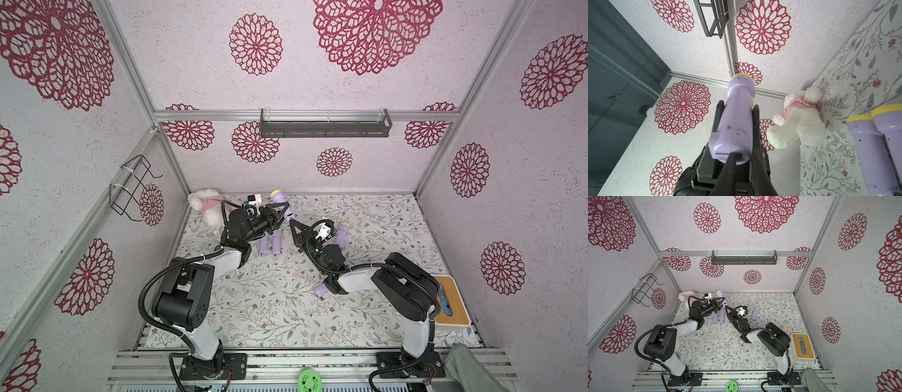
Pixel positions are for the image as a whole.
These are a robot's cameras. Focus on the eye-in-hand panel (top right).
For alignment with the plug @ (724, 149), the direction of travel is left.
To be level with the flashlight @ (737, 119), the gripper must still advance 0.02 m.
